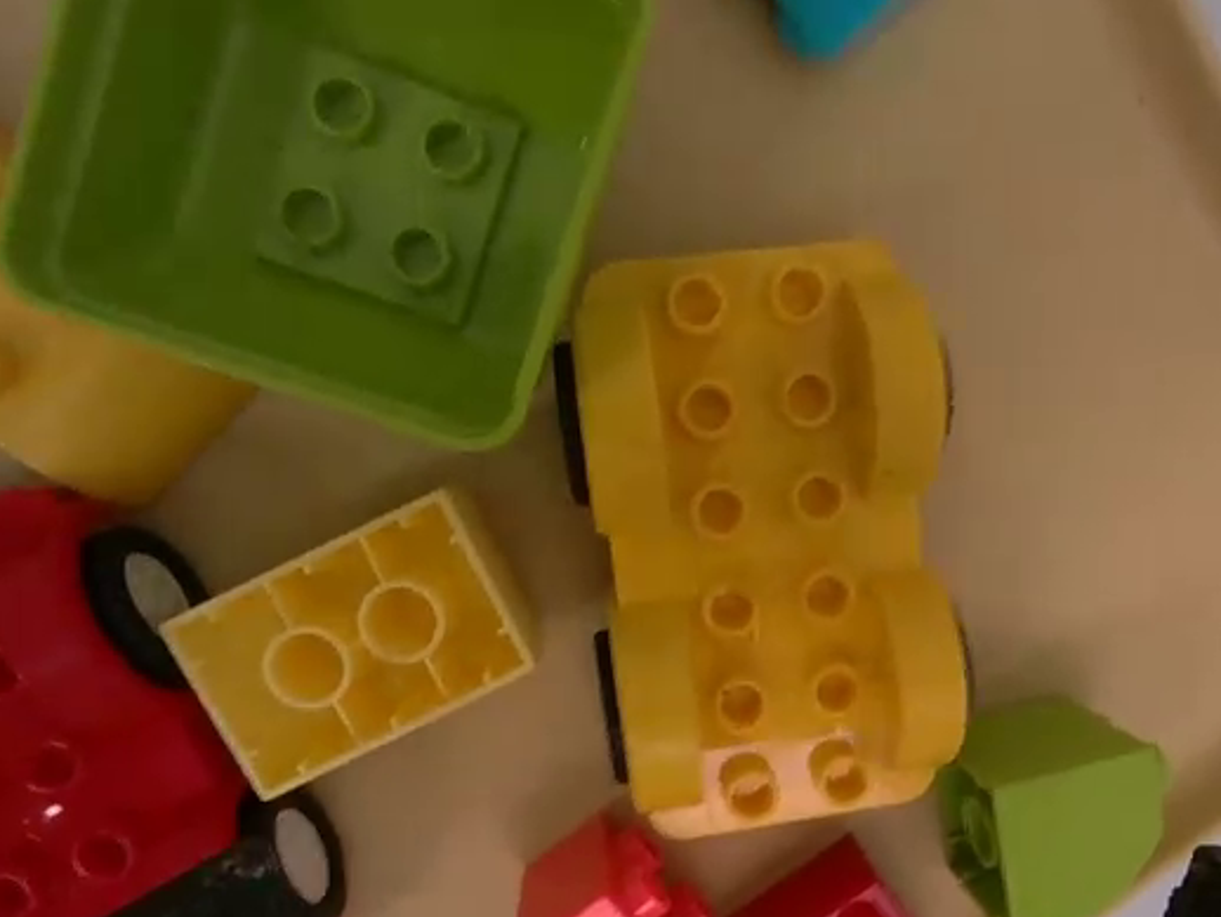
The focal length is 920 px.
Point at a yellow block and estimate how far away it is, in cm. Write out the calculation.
Position in the image: (397, 625)
Opposite edges: (311, 554), (399, 734)
Size in pixels = √((399 - 311)² + (734 - 554)²) = 200 px
Physical size ≈ 3.2 cm
Distance = focal length · physical size / size in pixels = 920 · 3.2 / 200 = 14.7 cm
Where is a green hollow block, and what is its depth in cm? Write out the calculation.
Position in the image: (1050, 797)
Opposite edges: (981, 713), (1121, 896)
Size in pixels = √((1121 - 981)² + (896 - 713)²) = 230 px
Physical size ≈ 4.0 cm
Distance = focal length · physical size / size in pixels = 920 · 4.0 / 230 = 16.0 cm
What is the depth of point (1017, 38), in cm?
16.5
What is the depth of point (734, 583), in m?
0.151
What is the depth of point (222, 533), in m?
0.161
